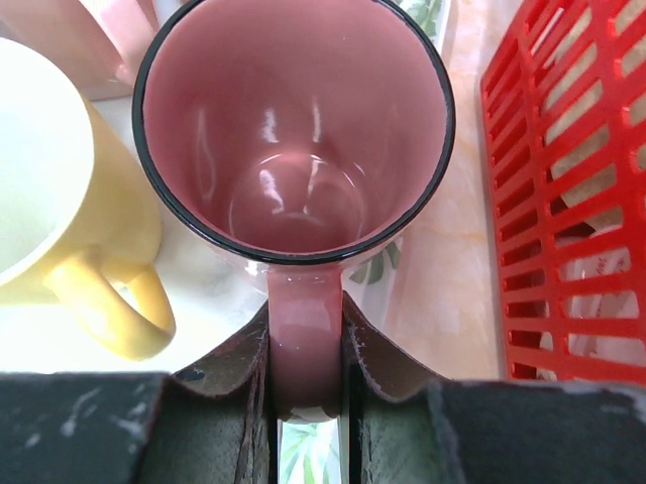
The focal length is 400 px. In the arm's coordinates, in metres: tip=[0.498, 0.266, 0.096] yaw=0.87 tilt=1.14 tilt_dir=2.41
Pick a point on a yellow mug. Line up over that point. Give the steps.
Yellow mug: pixel (82, 219)
Spot straight below the gripper: (313, 298)
Gap right in the picture ≈ -0.069 m
Gap up in the picture ≈ 0.016 m
Picture right, in the arm's axes = (cos(yaw), sin(yaw)) = (cos(0.87), sin(0.87)) = (0.645, 0.764)
Picture up, in the arm's axes = (-sin(yaw), cos(yaw)) = (-0.764, 0.645)
Move = gap right × picture right + gap up × picture up = -0.069 × (0.645, 0.764) + 0.016 × (-0.764, 0.645) = (-0.057, -0.042) m
New position = tip + move = (0.498, 0.266) + (-0.057, -0.042) = (0.441, 0.224) m
Length of the move = √((-0.057)² + (-0.042)²) = 0.071 m
Lined up to begin with (within 0.02 m)? 0.071 ≥ 0.02, so no
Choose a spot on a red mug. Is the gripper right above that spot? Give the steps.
Red mug: pixel (295, 120)
Spot straight below the gripper: (313, 298)
Gap right in the picture ≈ -0.009 m
Gap up in the picture ≈ 0.068 m
Picture right, in the arm's axes = (cos(yaw), sin(yaw)) = (cos(0.87), sin(0.87)) = (0.645, 0.764)
Picture up, in the arm's axes = (-sin(yaw), cos(yaw)) = (-0.764, 0.645)
Move = gap right × picture right + gap up × picture up = -0.009 × (0.645, 0.764) + 0.068 × (-0.764, 0.645) = (-0.058, 0.037) m
New position = tip + move = (0.498, 0.266) + (-0.058, 0.037) = (0.440, 0.303) m
Length of the move = √((-0.058)² + 0.037²) = 0.069 m
Lined up (within 0.02 m)? 0.069 ≥ 0.02, so no
